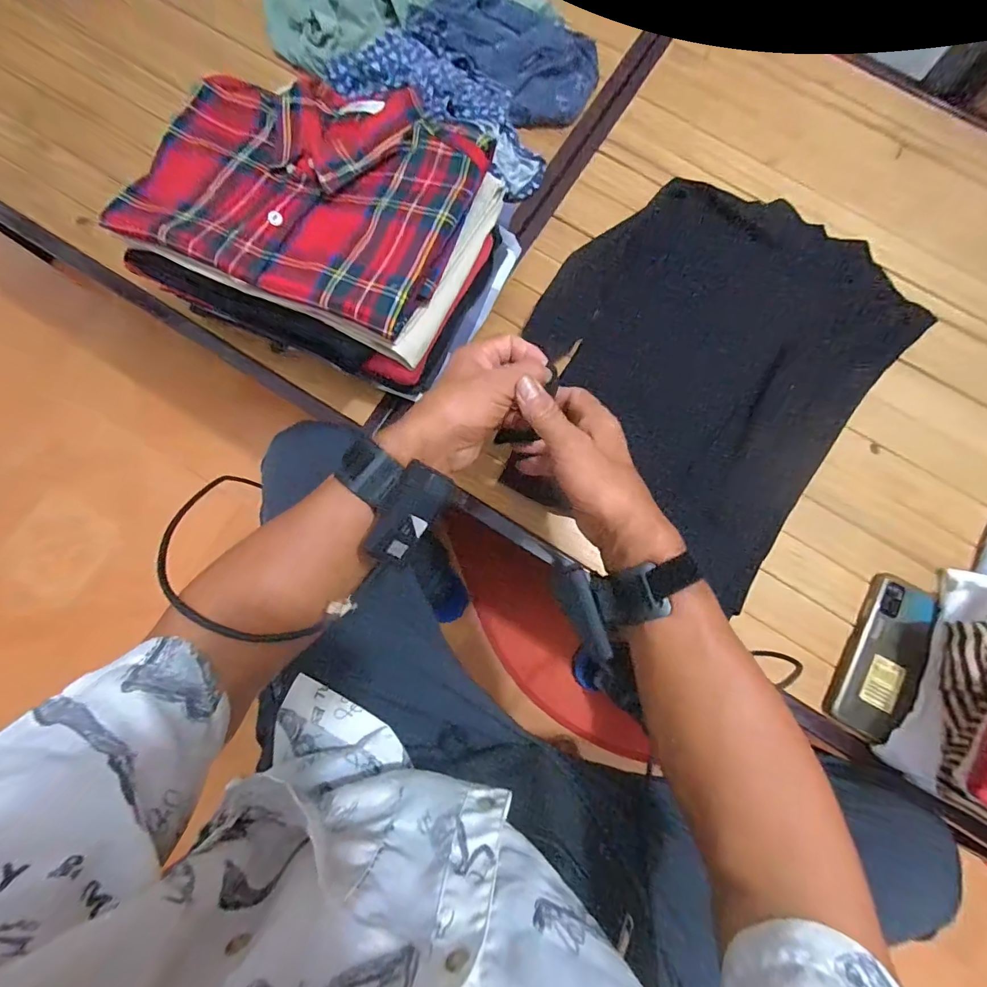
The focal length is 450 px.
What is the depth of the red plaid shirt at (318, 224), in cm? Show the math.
Edge pixels: (167, 127), (457, 237)
True size across the line of sight ~ 29.0 cm
Size in the image = sqrt((457 - 167)**2 + (237 - 127)**2) = 310 px
Depth = focal length * true size / size in the image = 450 * 29.0 / 310 = 42.1 cm
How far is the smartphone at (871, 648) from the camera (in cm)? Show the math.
Edge pixels: (914, 586), (854, 733)
True size across the line of sight ~ 16.4 cm
Size in the image = sqrt((914 - 854)**2 + (733 - 586)**2) = 159 px
Depth = focal length * true size / size in the image = 450 * 16.4 / 159 = 46.4 cm
